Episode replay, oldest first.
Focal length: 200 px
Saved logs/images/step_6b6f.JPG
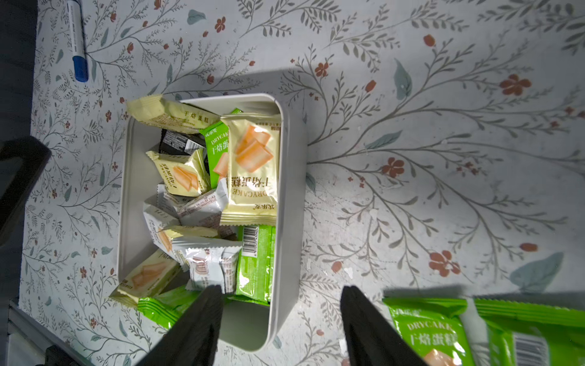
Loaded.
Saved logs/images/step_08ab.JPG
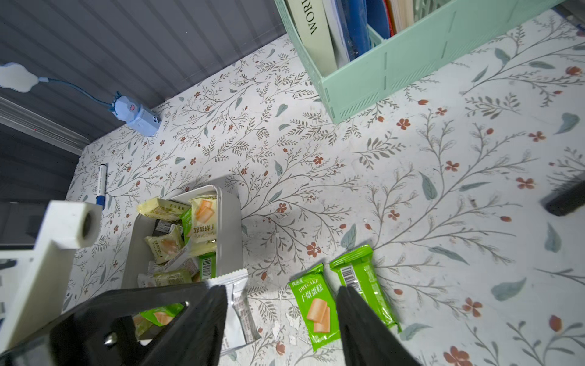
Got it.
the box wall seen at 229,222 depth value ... 311 mm
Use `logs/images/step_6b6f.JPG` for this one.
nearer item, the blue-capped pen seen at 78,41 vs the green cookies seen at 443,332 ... The green cookies
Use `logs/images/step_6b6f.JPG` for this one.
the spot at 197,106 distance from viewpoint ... 193 mm
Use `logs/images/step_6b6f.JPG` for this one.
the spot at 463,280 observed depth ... 151 mm
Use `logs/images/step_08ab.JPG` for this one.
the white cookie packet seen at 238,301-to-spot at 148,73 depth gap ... 404 mm
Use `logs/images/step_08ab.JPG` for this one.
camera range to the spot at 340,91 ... 288 mm
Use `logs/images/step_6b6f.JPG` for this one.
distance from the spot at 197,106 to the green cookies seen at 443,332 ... 259 mm
